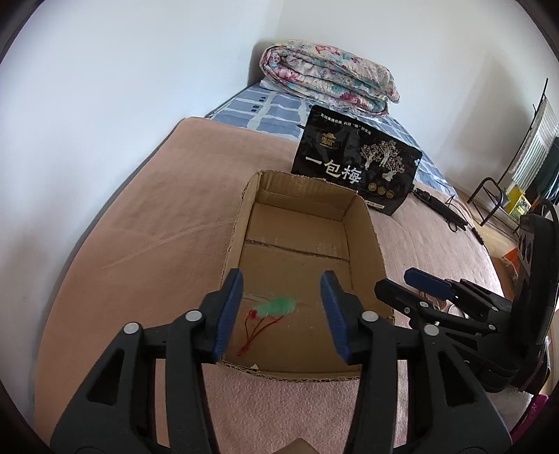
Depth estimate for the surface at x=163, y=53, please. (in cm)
approx. 26.6cm
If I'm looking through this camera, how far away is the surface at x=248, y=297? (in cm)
approx. 23.4cm
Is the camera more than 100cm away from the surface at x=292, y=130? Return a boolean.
false
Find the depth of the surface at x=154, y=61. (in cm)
approx. 25.7cm
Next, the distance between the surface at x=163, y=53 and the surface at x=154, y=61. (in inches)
approx. 1.2in
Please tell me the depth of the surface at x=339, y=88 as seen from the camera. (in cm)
approx. 92.7cm
